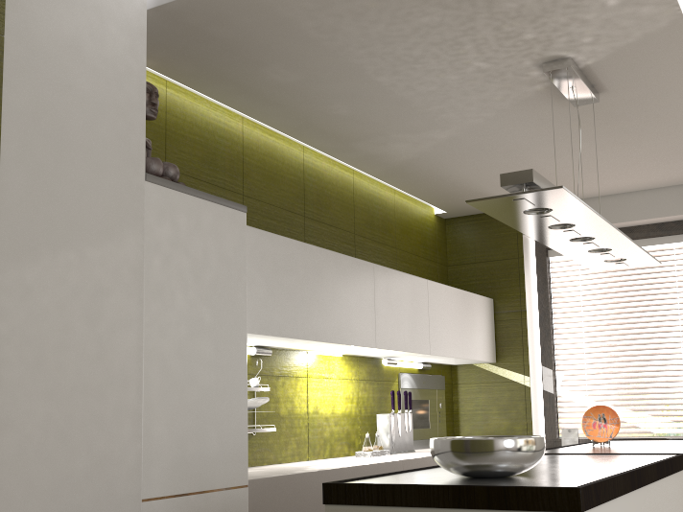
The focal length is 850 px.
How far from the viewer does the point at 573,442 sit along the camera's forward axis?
5.34 metres

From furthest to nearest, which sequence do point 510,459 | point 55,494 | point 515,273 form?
point 515,273 > point 55,494 > point 510,459

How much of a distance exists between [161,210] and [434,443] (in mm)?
1182

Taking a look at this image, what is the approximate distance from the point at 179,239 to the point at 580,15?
1.59 meters

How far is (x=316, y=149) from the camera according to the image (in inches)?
174

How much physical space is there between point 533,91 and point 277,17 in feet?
4.16

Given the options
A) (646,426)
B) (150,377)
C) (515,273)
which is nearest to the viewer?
(150,377)

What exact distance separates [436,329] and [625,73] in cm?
191

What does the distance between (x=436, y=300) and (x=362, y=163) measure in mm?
918

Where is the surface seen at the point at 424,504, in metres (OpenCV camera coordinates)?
(0.20, 0.59, 2.00)

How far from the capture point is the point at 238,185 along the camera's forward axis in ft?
13.0

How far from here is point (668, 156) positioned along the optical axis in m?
4.66

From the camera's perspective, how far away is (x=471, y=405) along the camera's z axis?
18.8 feet

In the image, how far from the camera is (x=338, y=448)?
4.44m

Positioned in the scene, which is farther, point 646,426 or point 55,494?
point 646,426

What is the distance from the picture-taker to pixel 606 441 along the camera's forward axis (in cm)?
396

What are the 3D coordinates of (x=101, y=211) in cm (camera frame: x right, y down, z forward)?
(-71, -13, 255)

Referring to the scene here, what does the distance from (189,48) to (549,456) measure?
6.67 ft

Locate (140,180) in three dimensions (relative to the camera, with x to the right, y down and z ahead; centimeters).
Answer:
(-63, -24, 271)

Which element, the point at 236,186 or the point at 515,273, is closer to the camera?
the point at 236,186

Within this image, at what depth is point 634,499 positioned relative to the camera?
228 centimetres

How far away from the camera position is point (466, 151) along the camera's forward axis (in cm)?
449
